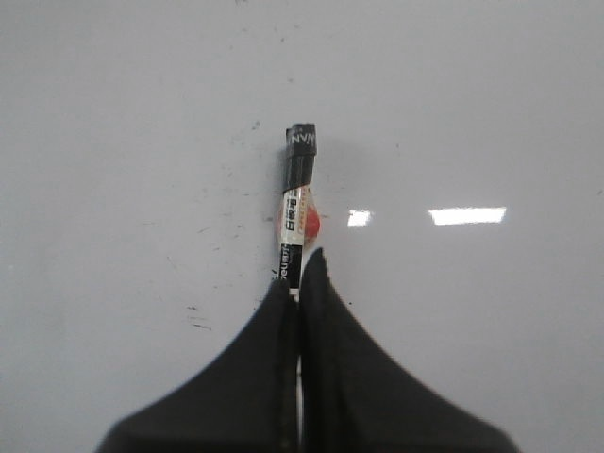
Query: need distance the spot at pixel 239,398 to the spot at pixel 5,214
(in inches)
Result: roughly 13.3 inches
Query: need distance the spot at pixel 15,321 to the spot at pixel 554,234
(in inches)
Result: roughly 15.0 inches
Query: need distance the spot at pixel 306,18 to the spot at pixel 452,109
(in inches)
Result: roughly 4.9 inches
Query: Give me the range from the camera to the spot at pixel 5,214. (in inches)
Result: roughly 13.2 inches
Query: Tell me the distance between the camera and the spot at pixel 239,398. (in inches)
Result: roughly 2.6 inches
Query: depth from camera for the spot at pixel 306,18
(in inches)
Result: roughly 13.4 inches
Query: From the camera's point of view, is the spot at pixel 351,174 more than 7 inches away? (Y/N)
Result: Y
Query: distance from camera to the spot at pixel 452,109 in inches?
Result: roughly 13.1 inches
